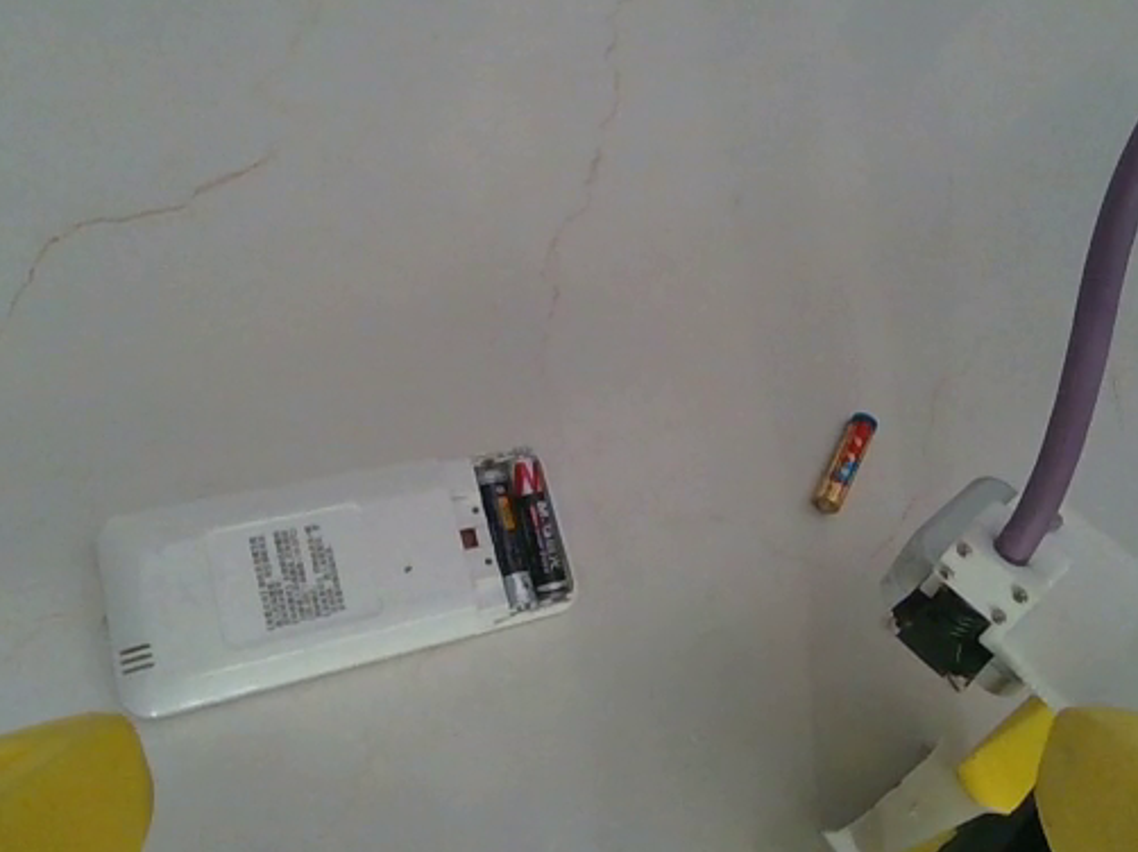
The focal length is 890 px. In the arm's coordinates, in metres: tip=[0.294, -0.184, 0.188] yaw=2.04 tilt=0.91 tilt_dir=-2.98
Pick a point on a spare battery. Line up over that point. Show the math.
Spare battery: at (844, 463)
Where the gripper would land: (370, 786)
Gap right in the picture: about 0.160 m
Gap up in the picture: about 0.108 m
Picture right, in the arm's axes = (cos(yaw), sin(yaw)) = (cos(2.04), sin(2.04)) = (-0.452, 0.892)
Picture up, in the arm's axes = (-sin(yaw), cos(yaw)) = (-0.892, -0.452)
Move = gap right * picture right + gap up * picture up = 0.160 * (-0.452, 0.892) + 0.108 * (-0.892, -0.452) = (-0.169, 0.094) m
Goal = tip + move = (0.294, -0.184) + (-0.169, 0.094) = (0.125, -0.090) m
Length of the move = sqrt((-0.169)^2 + 0.094^2) = 0.193 m
Lined up before moving (within 0.02 m)? 0.193 >= 0.02, so no
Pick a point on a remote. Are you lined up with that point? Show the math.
Remote: at (304, 590)
Where the gripper would land: (370, 786)
Gap right in the picture: about -0.023 m
Gap up in the picture: about 0.049 m
Picture right, in the arm's axes = (cos(yaw), sin(yaw)) = (cos(2.04), sin(2.04)) = (-0.452, 0.892)
Picture up, in the arm's axes = (-sin(yaw), cos(yaw)) = (-0.892, -0.452)
Move = gap right * picture right + gap up * picture up = -0.023 * (-0.452, 0.892) + 0.049 * (-0.892, -0.452) = (-0.033, -0.043) m
Goal = tip + move = (0.294, -0.184) + (-0.033, -0.043) = (0.261, -0.227) m
Length of the move = sqrt((-0.033)^2 + (-0.043)^2) = 0.054 m
Lined up (within 0.02 m)? 0.054 >= 0.02, so no
